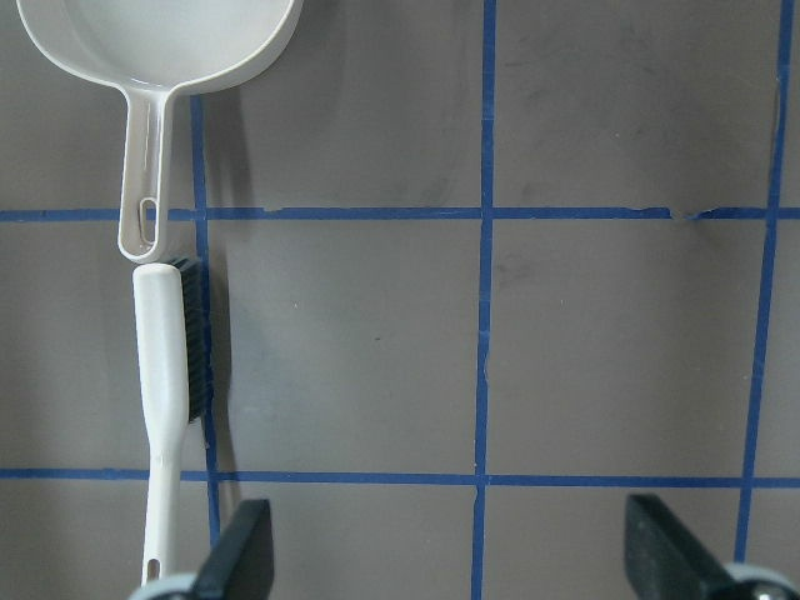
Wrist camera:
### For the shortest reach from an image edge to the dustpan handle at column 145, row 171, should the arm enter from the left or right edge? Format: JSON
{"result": "left"}

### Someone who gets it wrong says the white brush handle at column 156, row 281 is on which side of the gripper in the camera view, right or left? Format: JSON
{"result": "right"}

